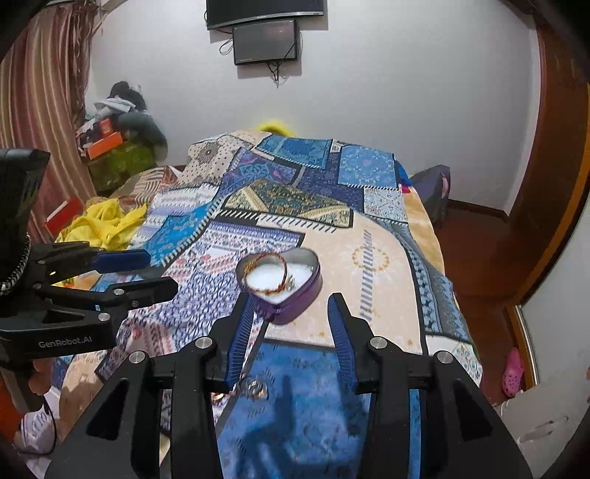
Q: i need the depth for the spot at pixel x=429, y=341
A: about 18.9 cm
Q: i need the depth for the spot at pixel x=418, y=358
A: about 6.7 cm
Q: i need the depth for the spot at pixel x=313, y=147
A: about 82.8 cm
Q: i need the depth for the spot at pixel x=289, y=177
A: about 68.4 cm
